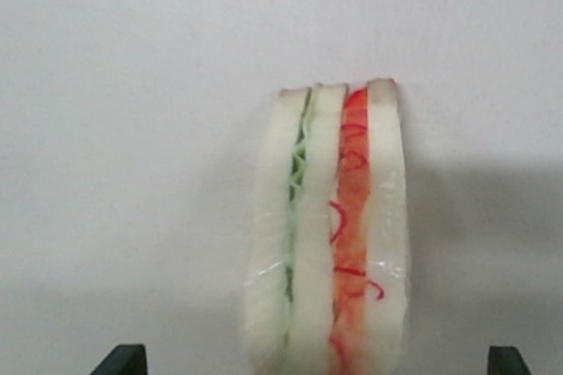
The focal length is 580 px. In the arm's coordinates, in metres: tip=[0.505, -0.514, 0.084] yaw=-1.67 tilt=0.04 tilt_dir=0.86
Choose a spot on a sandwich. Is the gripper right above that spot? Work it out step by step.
Sandwich: at (332, 281)
Where the gripper would land: (322, 354)
Offset right in the image ≈ 0.003 m
Offset up in the image ≈ 0.020 m
Image right, in the arm's axes = (cos(yaw), sin(yaw)) = (cos(-1.67), sin(-1.67)) = (-0.099, -0.995)
Image up, in the arm's axes = (-sin(yaw), cos(yaw)) = (0.995, -0.099)
Move = offset right × image right + offset up × image up = 0.003 × (-0.099, -0.995) + 0.020 × (0.995, -0.099) = (0.020, -0.005) m
Target = tip + move = (0.505, -0.514) + (0.020, -0.005) = (0.525, -0.519) m
Distance to move = √(0.020² + (-0.005)²) = 0.021 m
Lined up (within 0.02 m)? 0.021 ≥ 0.02, so no
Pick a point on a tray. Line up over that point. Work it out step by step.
Tray: at (63, 102)
Where the gripper would land: (322, 354)
Offset right in the image ≈ -0.111 m
Offset up in the image ≈ 0.070 m
Image right, in the arm's axes = (cos(yaw), sin(yaw)) = (cos(-1.67), sin(-1.67)) = (-0.099, -0.995)
Image up, in the arm's axes = (-sin(yaw), cos(yaw)) = (0.995, -0.099)
Move = offset right × image right + offset up × image up = -0.111 × (-0.099, -0.995) + 0.070 × (0.995, -0.099) = (0.081, 0.104) m
Target = tip + move = (0.505, -0.514) + (0.081, 0.104) = (0.586, -0.410) m
Distance to move = √(0.081² + 0.104²) = 0.132 m
Lined up before the move (within 0.02 m)? 0.132 ≥ 0.02, so no
